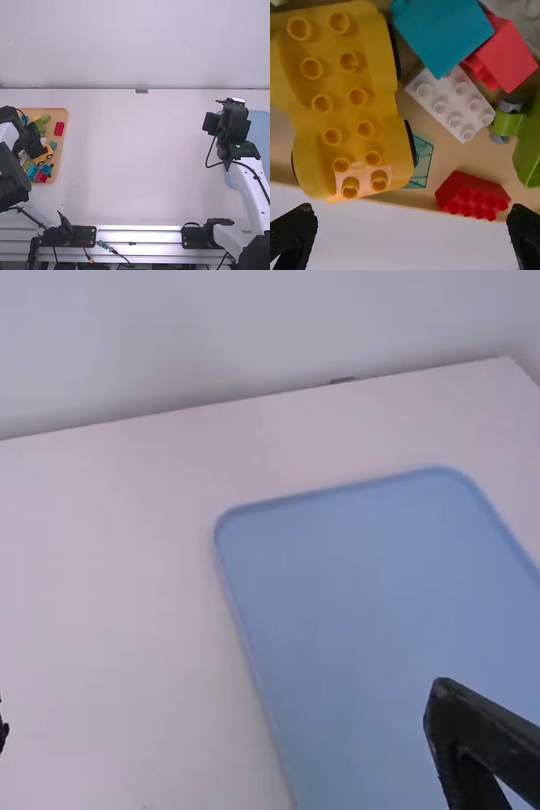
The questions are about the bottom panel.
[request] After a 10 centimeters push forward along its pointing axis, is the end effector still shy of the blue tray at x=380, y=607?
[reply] Yes
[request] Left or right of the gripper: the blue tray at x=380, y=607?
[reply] Right
